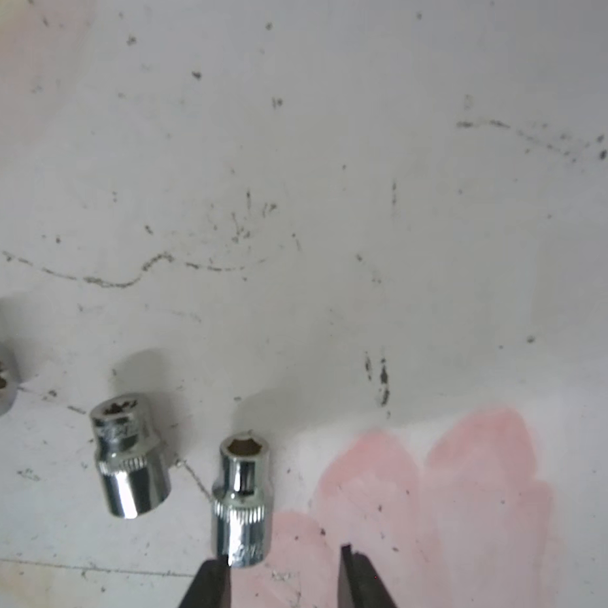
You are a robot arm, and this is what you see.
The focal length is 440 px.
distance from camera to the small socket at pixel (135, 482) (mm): 109
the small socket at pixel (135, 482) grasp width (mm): 16
